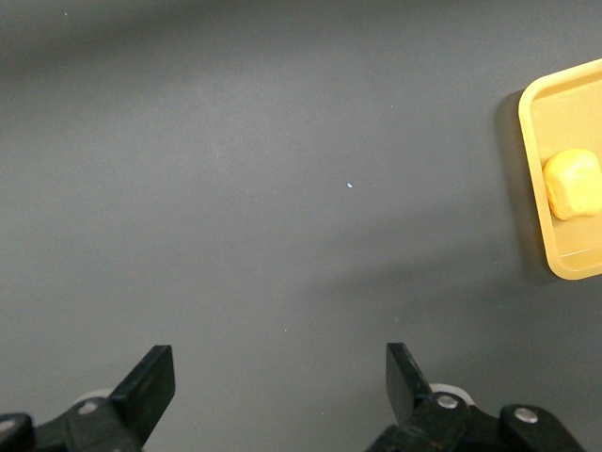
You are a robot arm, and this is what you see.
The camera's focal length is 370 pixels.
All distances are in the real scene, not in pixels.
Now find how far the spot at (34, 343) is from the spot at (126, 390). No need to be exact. 56 cm
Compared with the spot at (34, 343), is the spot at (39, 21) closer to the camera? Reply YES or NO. YES
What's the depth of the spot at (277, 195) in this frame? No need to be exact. 49 cm
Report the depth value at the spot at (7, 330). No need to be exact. 54 cm
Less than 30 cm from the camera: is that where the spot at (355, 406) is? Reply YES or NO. NO
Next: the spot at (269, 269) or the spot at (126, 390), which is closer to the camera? the spot at (126, 390)
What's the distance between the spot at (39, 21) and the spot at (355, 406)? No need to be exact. 68 cm
